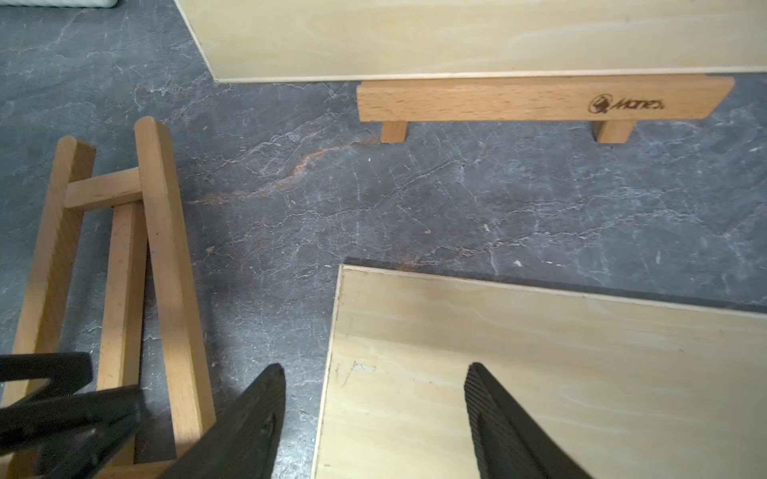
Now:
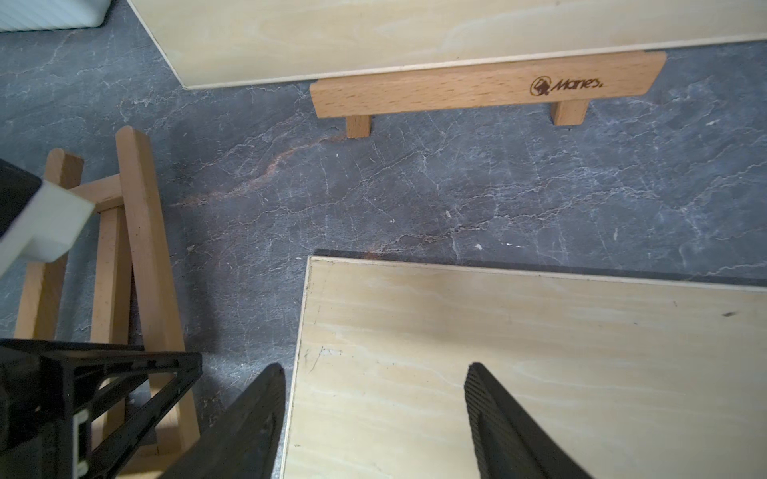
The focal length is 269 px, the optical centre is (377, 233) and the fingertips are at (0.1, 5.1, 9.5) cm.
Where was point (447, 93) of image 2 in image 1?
[502, 105]
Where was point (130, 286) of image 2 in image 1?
[143, 286]
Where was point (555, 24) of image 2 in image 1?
[622, 41]
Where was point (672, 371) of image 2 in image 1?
[718, 401]
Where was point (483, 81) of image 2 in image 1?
[542, 95]
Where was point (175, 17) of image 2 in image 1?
[217, 5]
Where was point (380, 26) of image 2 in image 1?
[439, 30]
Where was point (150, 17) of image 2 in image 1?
[189, 4]
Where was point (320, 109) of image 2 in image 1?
[364, 112]
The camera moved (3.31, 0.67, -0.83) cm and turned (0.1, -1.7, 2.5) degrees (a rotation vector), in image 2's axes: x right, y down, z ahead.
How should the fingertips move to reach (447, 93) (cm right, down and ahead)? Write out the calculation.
Same point in image 1: (502, 105)
Lens distortion: small
With the camera's turn undone = (502, 105) rotated by (-0.1, 1.7, -2.5) degrees = (506, 98)
Parallax in x = 506 - 447 = 59 px
Pixels from centre = 506 - 377 = 129 px
Depth = (focal length × move right - pixels from centre × move ahead) / parallax = (269 × 3.31 - 129 × (-0.83)) / 59 = (890.39 - (-107.07)) / 59 = 997.46 / 59 = 16.9 cm
Right of the camera ≈ 4.4 cm
Down from the camera ≈ -8.2 cm
Offset = (right, down, depth) - fingertips = (4.4, -8.2, 16.9) - (0.1, 5.1, 9.5) = (4.3, -13.3, 7.4) cm
Between the fingers? no
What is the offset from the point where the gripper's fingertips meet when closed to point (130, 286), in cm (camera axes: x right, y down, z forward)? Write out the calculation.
Same point in image 1: (143, 286)
Lens distortion: small
With the camera's turn undone = (143, 286) rotated by (-0.1, 1.7, -2.5) degrees = (159, 295)
Parallax in x = 159 - 130 = 29 px
Pixels from centre = 159 - 377 = -218 px
Depth = (focal length × move right - pixels from centre × move ahead) / parallax = (269 × 3.31 - (-218) × (-0.83)) / 29 = (890.39 - 180.94) / 29 = 709.45 / 29 = 24.5 cm
Right of the camera ≈ -22.6 cm
Down from the camera ≈ 4.5 cm
Offset = (right, down, depth) - fingertips = (-22.6, 4.5, 24.5) - (0.1, 5.1, 9.5) = (-22.7, -0.6, 15.0) cm
Between the fingers? no
